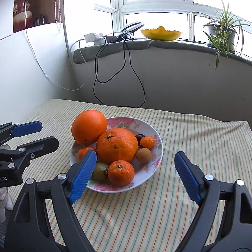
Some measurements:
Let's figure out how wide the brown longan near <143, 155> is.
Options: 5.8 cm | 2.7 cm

2.7 cm

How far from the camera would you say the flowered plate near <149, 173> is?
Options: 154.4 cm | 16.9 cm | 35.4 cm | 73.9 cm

16.9 cm

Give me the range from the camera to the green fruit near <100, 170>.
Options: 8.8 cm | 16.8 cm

16.8 cm

